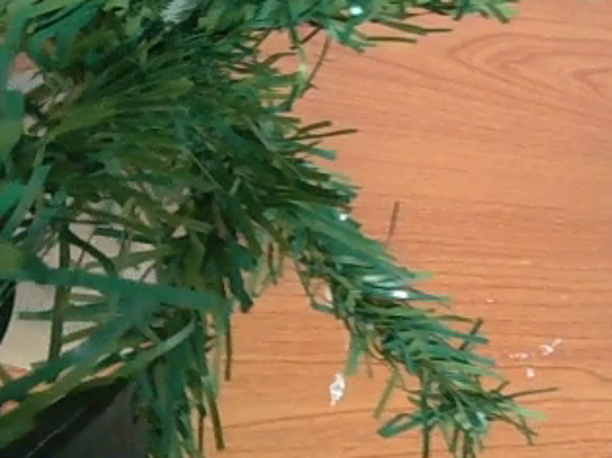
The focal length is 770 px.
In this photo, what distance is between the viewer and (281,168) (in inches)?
6.17

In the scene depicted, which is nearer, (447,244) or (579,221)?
(447,244)

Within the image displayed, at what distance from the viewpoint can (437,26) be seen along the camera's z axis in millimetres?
413

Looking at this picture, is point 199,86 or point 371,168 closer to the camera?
point 199,86

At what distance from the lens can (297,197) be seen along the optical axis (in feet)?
0.51

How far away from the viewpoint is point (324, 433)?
12.20 inches

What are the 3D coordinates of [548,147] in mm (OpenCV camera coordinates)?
(138, -46, 418)

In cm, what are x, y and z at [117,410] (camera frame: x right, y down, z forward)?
(-2.2, 2.1, 9.5)

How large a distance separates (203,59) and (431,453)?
0.22 m

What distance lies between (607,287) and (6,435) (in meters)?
0.37

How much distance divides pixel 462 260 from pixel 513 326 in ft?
0.13

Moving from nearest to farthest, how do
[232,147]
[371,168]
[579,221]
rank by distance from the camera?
[232,147], [371,168], [579,221]

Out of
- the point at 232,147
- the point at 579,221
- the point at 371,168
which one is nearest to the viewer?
the point at 232,147

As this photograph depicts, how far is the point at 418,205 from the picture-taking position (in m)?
0.37

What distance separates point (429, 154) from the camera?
15.04 inches

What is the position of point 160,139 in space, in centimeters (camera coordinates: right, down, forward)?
(-2.5, -1.6, 13.7)

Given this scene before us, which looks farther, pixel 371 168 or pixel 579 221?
pixel 579 221

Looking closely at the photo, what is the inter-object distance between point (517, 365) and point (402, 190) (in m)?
0.10

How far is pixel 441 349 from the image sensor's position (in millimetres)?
187

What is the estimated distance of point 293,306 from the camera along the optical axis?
12.78 inches

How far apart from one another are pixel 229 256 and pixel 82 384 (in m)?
0.04

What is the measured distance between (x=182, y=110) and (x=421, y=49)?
286 mm

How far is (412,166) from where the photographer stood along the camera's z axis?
375 mm
